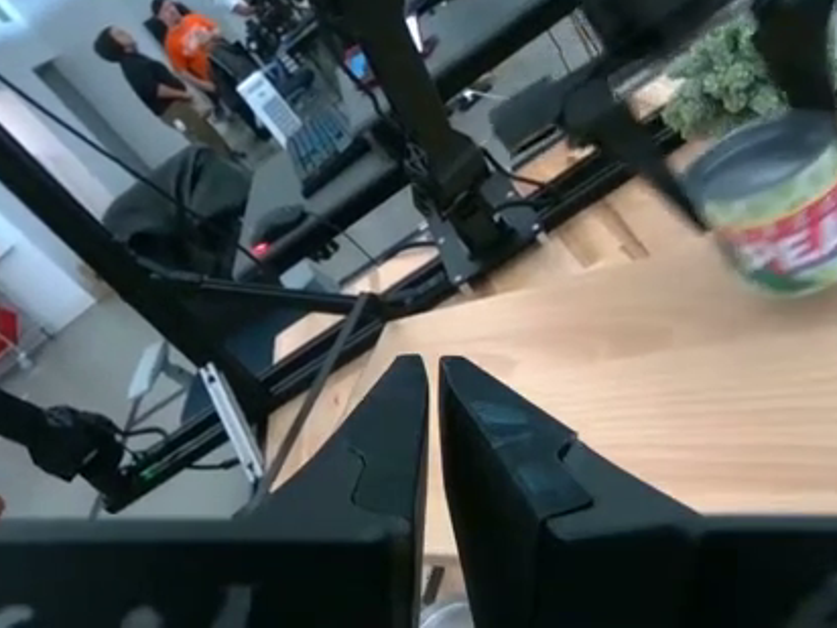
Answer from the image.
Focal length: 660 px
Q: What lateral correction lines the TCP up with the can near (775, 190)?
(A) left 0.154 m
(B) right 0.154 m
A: B
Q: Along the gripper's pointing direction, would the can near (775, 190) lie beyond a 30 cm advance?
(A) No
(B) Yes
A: A
